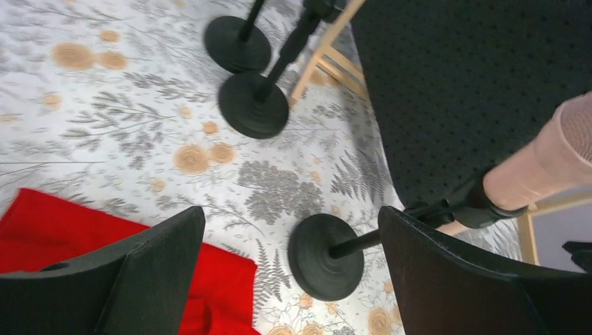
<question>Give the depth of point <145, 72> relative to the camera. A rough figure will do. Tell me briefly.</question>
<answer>Point <145, 72> has a depth from the camera of 39 cm.</answer>
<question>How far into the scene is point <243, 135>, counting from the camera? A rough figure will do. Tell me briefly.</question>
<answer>The image puts point <243, 135> at a depth of 42 cm.</answer>
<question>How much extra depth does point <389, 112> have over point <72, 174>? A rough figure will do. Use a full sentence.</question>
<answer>Point <389, 112> is more remote from the camera than point <72, 174> by 20 cm.</answer>
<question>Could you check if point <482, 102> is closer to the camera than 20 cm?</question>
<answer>no</answer>
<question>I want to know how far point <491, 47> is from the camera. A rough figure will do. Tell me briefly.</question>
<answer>Point <491, 47> appears at a camera distance of 37 cm.</answer>
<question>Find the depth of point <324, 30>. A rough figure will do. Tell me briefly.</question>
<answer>Point <324, 30> sits 60 cm from the camera.</answer>
